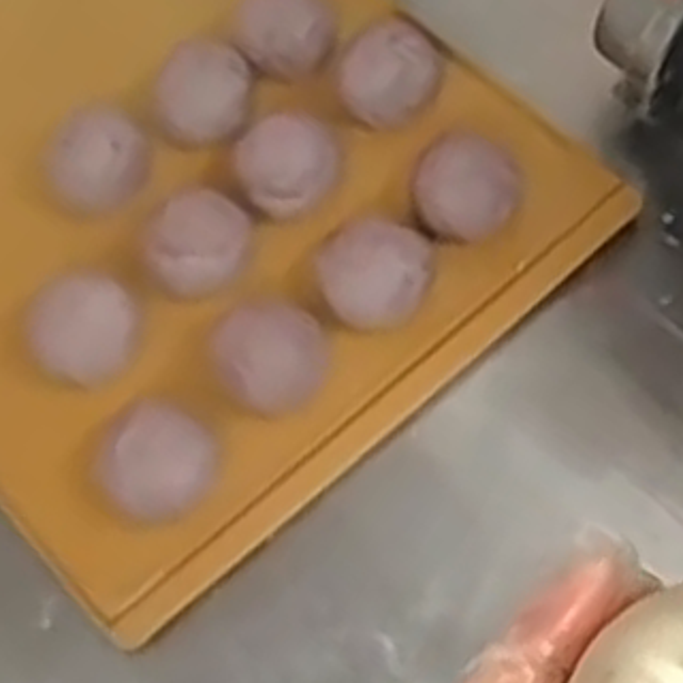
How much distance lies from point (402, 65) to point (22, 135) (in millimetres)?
220

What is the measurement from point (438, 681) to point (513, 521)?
0.264ft

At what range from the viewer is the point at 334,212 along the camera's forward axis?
0.739 m

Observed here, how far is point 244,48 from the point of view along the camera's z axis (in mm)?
758

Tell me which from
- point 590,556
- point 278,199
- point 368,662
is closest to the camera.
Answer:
point 590,556

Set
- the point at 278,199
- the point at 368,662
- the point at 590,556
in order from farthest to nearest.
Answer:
the point at 278,199, the point at 368,662, the point at 590,556

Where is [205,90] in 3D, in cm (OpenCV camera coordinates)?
(-6.9, -12.7, 73.2)

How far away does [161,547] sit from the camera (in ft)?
2.139

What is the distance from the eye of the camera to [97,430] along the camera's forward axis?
0.688 meters

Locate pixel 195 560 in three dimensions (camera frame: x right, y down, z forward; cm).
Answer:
(-6.6, 9.8, 64.9)

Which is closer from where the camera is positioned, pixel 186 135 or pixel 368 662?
pixel 368 662

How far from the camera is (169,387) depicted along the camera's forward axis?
0.691 m

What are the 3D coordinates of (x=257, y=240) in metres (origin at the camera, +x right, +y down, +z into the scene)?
(-0.041, -0.050, 0.708)

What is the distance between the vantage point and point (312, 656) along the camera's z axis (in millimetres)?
629

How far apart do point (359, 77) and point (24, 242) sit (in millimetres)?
194

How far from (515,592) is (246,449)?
0.454 feet

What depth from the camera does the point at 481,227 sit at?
2.273 feet

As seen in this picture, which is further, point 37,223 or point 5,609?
point 37,223

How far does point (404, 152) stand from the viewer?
0.749 m

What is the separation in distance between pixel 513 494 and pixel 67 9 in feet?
1.300

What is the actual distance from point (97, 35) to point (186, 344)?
0.230 m

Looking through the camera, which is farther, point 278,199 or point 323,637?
point 278,199

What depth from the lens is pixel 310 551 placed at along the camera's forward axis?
25.56 inches
